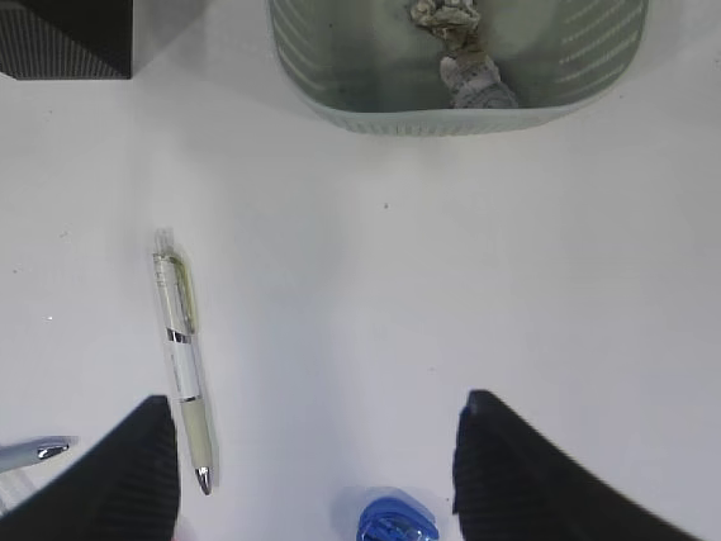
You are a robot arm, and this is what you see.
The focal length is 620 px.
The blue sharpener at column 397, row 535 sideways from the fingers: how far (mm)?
right: 47
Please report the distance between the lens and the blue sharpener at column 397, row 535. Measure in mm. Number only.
328
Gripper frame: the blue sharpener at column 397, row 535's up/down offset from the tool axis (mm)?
down: 185
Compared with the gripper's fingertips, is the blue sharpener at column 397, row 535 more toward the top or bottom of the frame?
bottom
